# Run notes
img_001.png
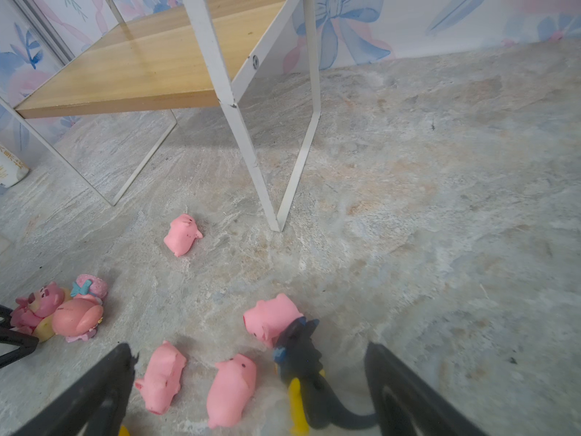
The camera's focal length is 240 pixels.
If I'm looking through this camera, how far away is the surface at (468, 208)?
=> 25.9 cm
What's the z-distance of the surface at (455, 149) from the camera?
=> 30.2 cm
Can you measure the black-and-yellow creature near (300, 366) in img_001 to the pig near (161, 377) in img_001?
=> 11.5 cm
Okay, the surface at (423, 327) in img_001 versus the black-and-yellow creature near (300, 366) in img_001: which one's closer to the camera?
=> The black-and-yellow creature near (300, 366) in img_001
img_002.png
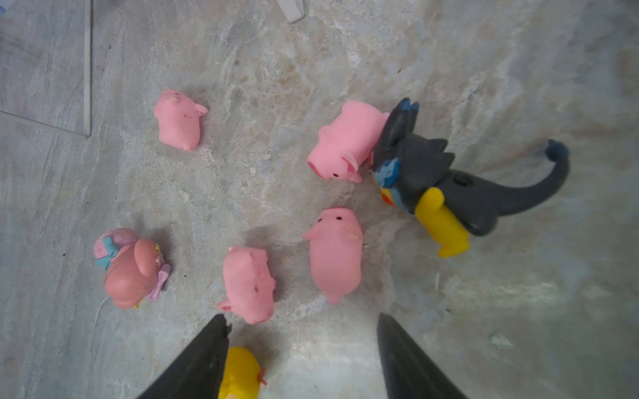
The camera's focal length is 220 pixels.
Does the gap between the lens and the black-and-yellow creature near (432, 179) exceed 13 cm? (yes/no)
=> No
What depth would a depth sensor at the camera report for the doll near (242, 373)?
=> 13.6 cm
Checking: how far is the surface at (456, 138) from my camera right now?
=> 12.4 cm
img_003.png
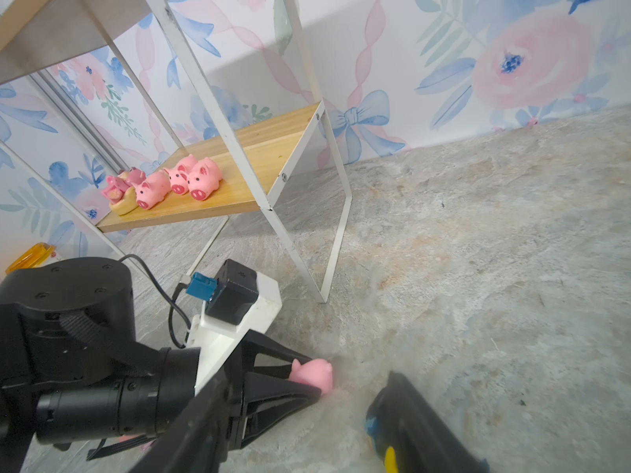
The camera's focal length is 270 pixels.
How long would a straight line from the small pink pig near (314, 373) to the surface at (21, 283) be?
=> 21.8 cm
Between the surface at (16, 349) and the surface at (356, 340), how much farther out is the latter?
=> 13.5 cm
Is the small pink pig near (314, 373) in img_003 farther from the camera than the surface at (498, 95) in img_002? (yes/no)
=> Yes
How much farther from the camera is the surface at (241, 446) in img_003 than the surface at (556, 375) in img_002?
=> 11.5 cm
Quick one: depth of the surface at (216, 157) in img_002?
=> 19.1 cm
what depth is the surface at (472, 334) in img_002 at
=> 11.5 cm
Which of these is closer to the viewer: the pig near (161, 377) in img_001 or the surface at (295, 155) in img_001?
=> The pig near (161, 377) in img_001
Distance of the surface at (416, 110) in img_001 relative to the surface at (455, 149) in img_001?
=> 8.0 cm
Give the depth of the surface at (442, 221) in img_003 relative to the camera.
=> 35.8 cm
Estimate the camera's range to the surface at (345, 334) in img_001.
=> 21.1 cm
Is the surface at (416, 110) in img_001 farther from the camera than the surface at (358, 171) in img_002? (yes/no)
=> Yes
